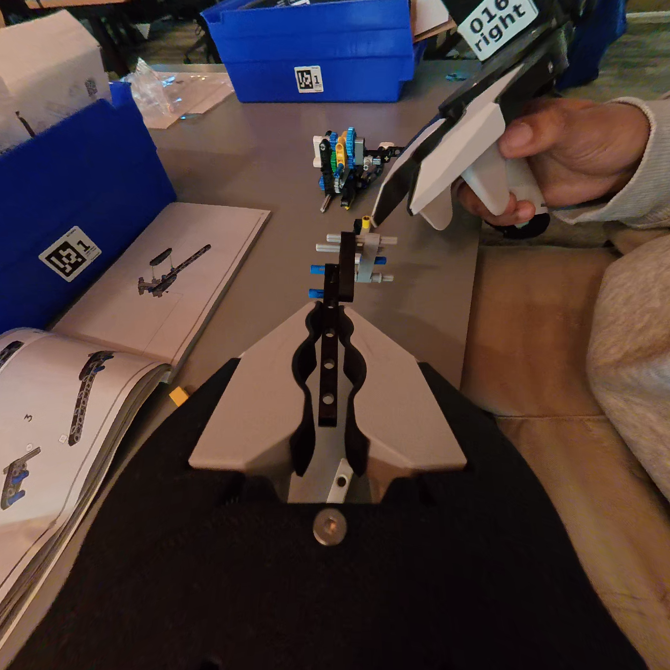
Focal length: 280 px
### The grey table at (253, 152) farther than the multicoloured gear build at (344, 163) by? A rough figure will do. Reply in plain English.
Around 109 millimeters, I think.

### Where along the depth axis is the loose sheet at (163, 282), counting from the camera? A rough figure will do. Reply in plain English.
Roughly 250 millimeters from the viewpoint.

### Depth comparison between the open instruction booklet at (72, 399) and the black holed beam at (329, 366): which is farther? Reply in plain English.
It would be the open instruction booklet.

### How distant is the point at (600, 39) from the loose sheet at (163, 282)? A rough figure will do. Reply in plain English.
Roughly 2858 millimeters.

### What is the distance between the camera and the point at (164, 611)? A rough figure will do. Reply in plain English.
Estimated at 41 millimeters.

